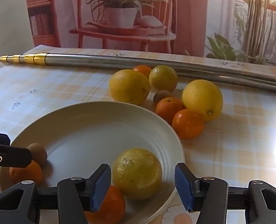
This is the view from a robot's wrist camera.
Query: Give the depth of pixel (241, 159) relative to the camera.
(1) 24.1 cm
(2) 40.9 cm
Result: 1
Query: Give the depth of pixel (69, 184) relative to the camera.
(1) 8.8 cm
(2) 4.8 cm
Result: 1
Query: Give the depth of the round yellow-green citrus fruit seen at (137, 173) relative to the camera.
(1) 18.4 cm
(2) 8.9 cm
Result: 1
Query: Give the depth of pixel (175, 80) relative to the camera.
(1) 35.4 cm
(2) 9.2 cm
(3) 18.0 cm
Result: 1
